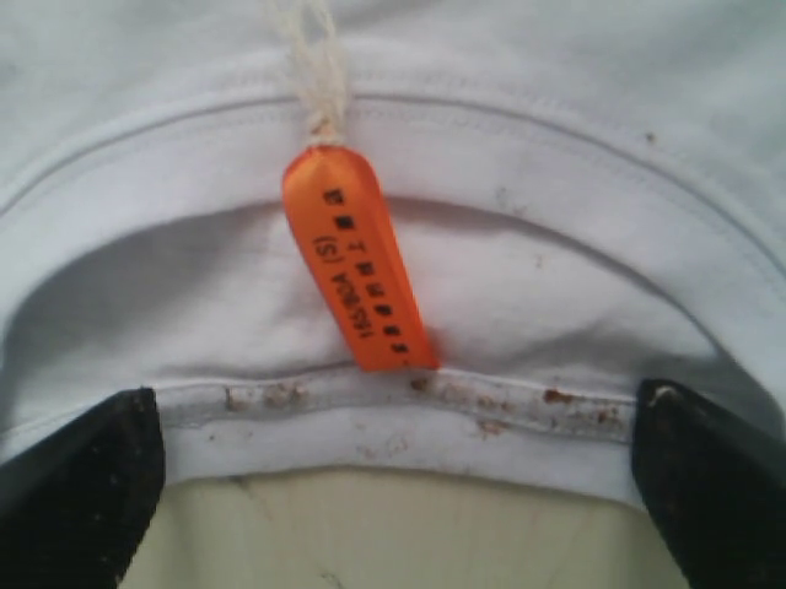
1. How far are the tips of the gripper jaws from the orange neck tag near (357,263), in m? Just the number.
0.038
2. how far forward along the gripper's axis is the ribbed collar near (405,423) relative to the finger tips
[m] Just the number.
0.009
